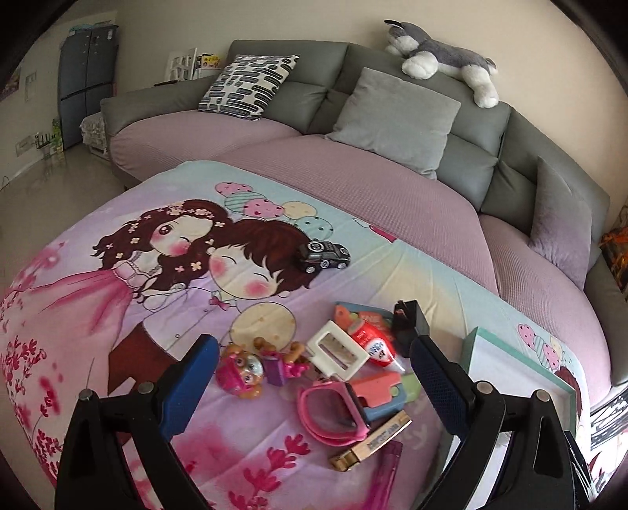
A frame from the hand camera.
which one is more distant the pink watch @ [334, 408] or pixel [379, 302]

Pixel [379, 302].

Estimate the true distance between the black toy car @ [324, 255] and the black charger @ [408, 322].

~127 millimetres.

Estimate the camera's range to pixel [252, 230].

~326 millimetres.

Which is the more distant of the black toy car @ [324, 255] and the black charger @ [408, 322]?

The black toy car.

